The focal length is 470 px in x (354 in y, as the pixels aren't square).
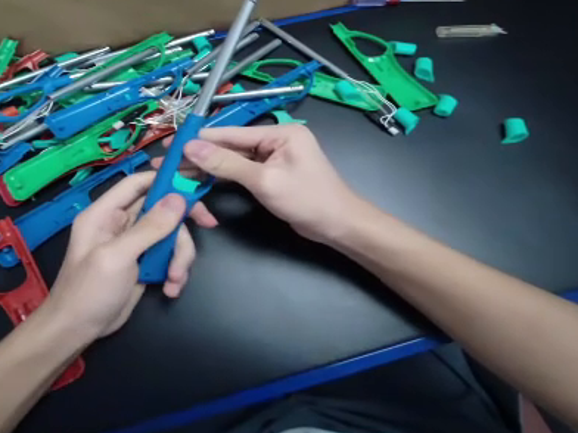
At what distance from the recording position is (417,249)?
1.031 ft

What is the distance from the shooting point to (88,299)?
0.286 meters

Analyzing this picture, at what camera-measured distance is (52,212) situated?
0.369 metres

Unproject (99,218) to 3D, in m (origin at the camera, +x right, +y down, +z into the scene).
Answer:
(-0.122, 0.004, 0.305)

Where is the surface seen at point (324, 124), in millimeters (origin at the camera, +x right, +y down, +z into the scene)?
(34, -108, 432)

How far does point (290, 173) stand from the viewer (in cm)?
28.6

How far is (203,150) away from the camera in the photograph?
29.1 cm

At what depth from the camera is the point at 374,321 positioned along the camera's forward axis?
38.8 centimetres

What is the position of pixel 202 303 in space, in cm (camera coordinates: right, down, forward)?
(-6.4, 7.8, 37.0)

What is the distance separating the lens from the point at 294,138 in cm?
30.5

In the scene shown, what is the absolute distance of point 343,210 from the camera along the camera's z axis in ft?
0.990

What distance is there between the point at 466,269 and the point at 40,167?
1.047 ft

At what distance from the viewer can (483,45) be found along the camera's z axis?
18.55 inches
